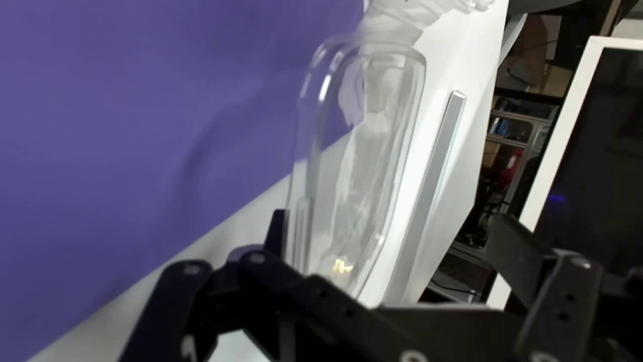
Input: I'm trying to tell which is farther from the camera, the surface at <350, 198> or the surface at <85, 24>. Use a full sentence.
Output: Between the surface at <350, 198> and the surface at <85, 24>, the object deeper in the scene is the surface at <350, 198>.
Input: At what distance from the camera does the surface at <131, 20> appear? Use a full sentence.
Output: In this image, the depth of the surface at <131, 20> is roughly 114 mm.
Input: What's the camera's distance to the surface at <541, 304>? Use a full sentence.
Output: The range from the camera to the surface at <541, 304> is 89 mm.
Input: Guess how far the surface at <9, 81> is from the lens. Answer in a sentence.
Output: The camera's distance to the surface at <9, 81> comes out to 95 mm.
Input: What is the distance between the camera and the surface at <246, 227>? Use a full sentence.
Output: As far as I can tell, the surface at <246, 227> is 192 mm from the camera.
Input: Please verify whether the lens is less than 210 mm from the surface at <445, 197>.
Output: No.
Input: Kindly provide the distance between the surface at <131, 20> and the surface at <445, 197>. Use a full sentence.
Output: The actual distance between the surface at <131, 20> and the surface at <445, 197> is close to 480 mm.
